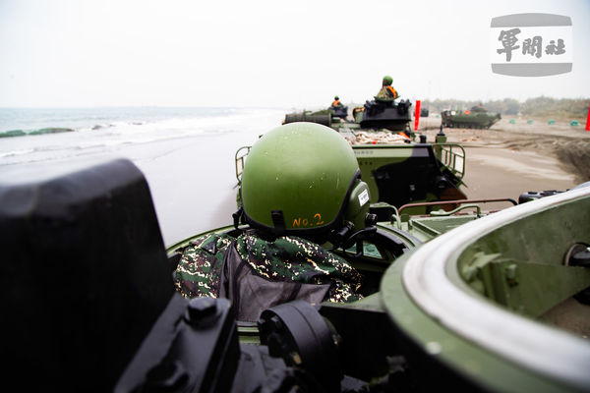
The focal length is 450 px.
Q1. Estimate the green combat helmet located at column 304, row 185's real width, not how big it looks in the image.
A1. 249 mm

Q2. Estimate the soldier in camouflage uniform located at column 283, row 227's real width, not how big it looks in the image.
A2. 405 mm

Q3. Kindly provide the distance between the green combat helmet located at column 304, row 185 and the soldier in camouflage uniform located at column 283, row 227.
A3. 98 mm

